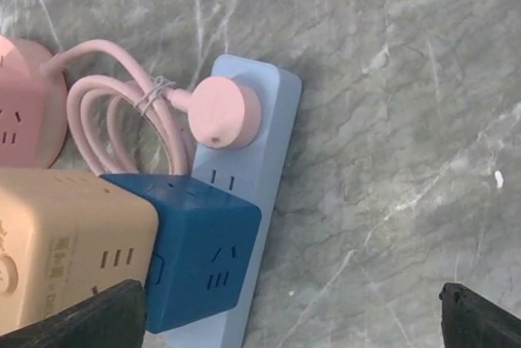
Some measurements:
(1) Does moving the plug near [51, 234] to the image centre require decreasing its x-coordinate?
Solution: no
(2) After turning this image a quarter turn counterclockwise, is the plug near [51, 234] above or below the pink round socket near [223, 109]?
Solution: below
